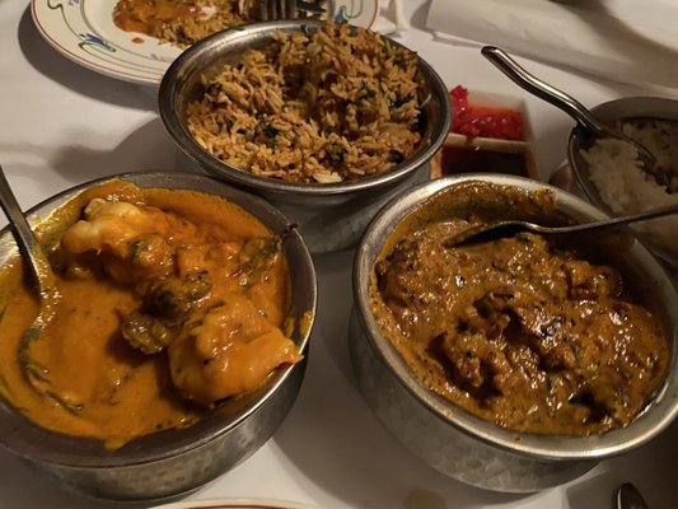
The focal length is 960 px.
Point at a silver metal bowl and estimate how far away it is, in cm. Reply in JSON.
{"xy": [302, 201], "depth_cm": 47.2}
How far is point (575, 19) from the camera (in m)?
0.644
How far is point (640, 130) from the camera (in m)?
0.573
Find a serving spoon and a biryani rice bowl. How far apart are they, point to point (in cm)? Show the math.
Serving spoon: pixel (570, 108), depth: about 54.5 cm
Biryani rice bowl: pixel (313, 108), depth: about 52.2 cm
Offset in the image plane: about 14.6 cm
Depth offset = 54.5 - 52.2 = 2.3 cm
Distance = sqrt(offset in the image plane^2 + depth offset^2) = sqrt(14.6^2 + 2.3^2) = 14.8 cm
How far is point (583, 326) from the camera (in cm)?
44.1
